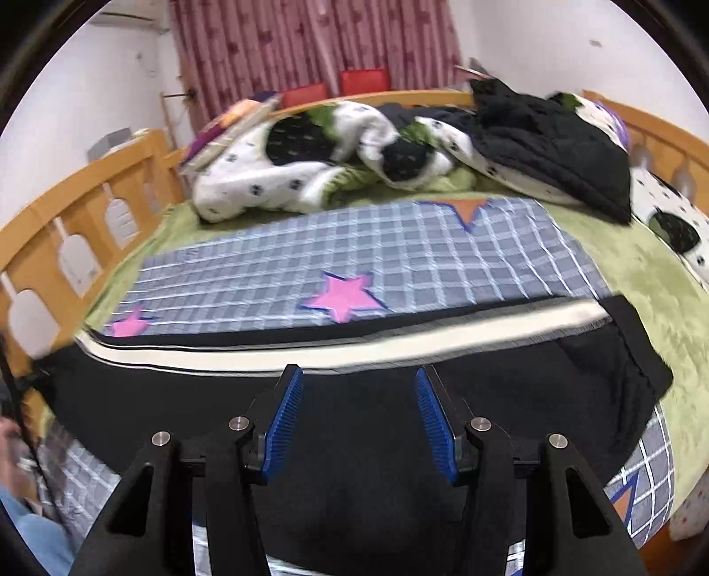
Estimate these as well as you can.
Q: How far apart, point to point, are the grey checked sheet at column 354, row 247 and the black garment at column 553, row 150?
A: 56.8 cm
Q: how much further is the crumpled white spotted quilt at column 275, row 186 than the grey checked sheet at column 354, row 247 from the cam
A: 8.2 cm
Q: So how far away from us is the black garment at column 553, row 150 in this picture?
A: 47.4 cm
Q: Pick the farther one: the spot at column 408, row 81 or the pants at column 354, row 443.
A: The spot at column 408, row 81
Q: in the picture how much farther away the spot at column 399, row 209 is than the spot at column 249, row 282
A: 7.2 cm
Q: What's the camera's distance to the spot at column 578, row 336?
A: 22.8 cm
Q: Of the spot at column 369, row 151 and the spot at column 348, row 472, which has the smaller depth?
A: The spot at column 348, row 472
